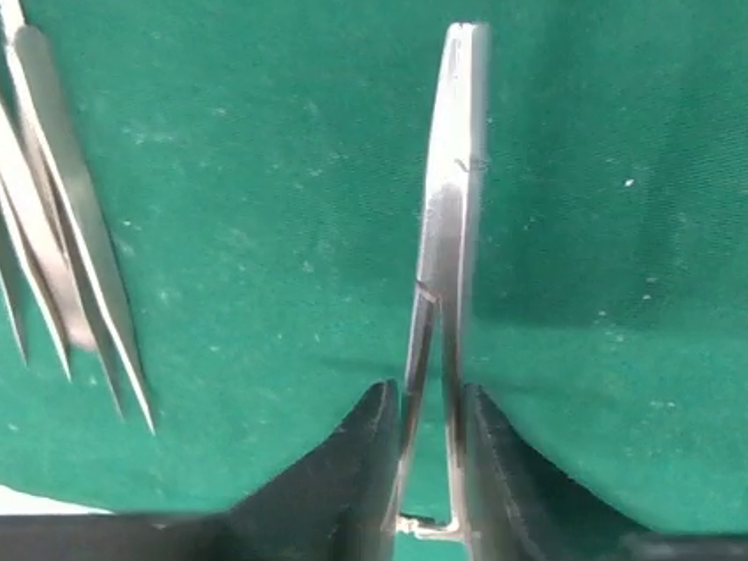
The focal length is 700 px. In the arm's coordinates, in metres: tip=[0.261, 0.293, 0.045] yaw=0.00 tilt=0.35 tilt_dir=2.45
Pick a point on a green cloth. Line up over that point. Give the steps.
Green cloth: pixel (733, 280)
Where the gripper would land: (461, 324)
Error right in the image: about 0.057 m
Error up in the image: about 0.023 m
Image right, in the arm's axes = (cos(yaw), sin(yaw)) = (cos(0.00), sin(0.00)) = (1.000, 0.000)
Image up, in the arm's axes = (-sin(yaw), cos(yaw)) = (0.000, 1.000)
Move = error right * image right + error up * image up = 0.057 * (1.000, 0.000) + 0.023 * (0.000, 1.000) = (0.057, 0.023) m
New position = tip + move = (0.261, 0.293) + (0.057, 0.023) = (0.318, 0.316) m
Length of the move = sqrt(0.057^2 + 0.023^2) = 0.061 m
Already lined up (within 0.02 m)? 0.061 >= 0.02, so no
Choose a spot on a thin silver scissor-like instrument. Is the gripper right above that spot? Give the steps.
Thin silver scissor-like instrument: pixel (451, 301)
Where the gripper would land: (461, 324)
Error right in the image: about 0.003 m
Error up in the image: about 0.025 m
Image right, in the arm's axes = (cos(yaw), sin(yaw)) = (cos(0.00), sin(0.00)) = (1.000, 0.000)
Image up, in the arm's axes = (-sin(yaw), cos(yaw)) = (0.000, 1.000)
Move = error right * image right + error up * image up = 0.003 * (1.000, 0.000) + 0.025 * (0.000, 1.000) = (0.003, 0.025) m
New position = tip + move = (0.261, 0.293) + (0.003, 0.025) = (0.264, 0.318) m
Length of the move = sqrt(0.003^2 + 0.025^2) = 0.025 m
Lined up (within 0.02 m)? 0.025 >= 0.02, so no
